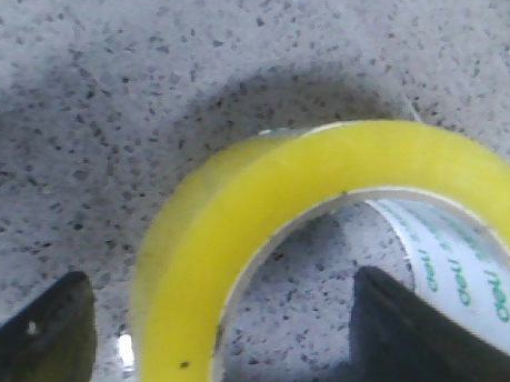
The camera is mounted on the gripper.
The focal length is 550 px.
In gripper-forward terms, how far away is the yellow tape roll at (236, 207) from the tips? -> 0.2 inches.
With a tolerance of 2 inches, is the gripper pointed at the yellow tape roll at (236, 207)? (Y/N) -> Y.
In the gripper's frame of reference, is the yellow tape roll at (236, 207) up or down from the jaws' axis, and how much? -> Up by 1.1 inches.
